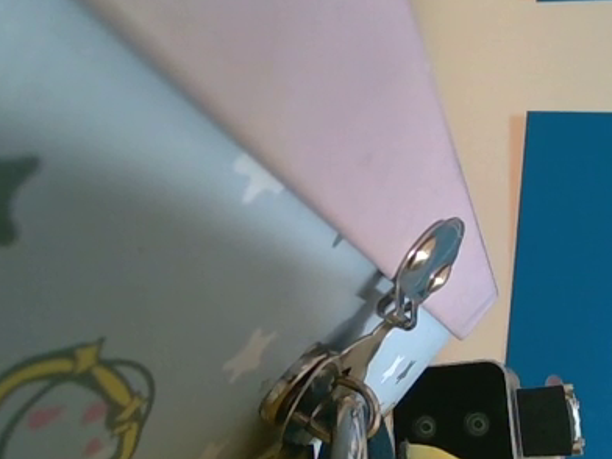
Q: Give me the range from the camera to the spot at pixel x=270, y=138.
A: Approximately 6.5 cm.
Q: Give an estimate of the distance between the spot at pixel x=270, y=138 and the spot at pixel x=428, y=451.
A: roughly 5.2 cm
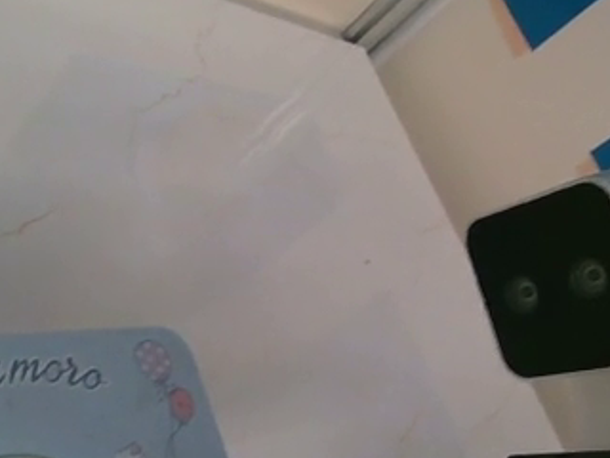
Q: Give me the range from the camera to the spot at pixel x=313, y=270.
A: Approximately 51.3 cm.
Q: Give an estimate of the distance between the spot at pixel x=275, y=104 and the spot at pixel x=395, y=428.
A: roughly 26.8 cm
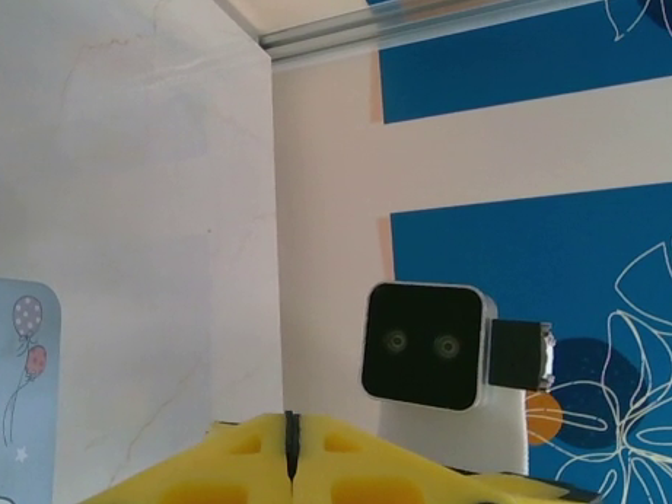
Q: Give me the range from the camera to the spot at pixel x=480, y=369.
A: Approximately 18.8 cm.
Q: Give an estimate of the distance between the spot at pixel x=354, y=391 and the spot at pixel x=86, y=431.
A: roughly 37.3 cm
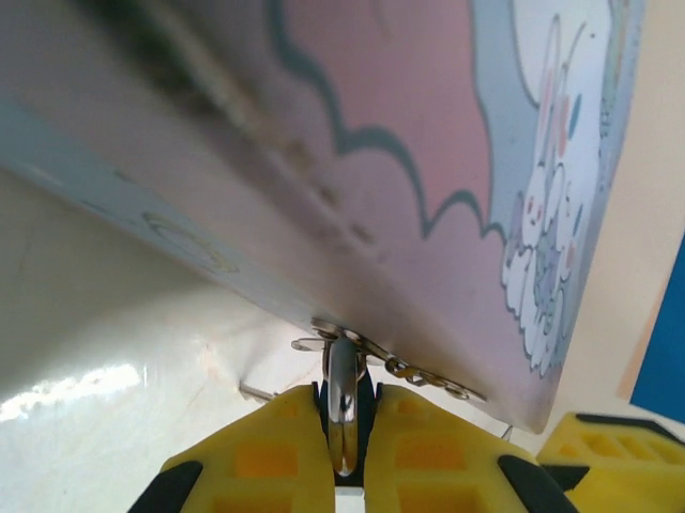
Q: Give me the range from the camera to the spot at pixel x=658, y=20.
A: Approximately 49.8 cm.
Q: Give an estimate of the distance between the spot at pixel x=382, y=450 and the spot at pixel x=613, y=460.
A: roughly 9.9 cm
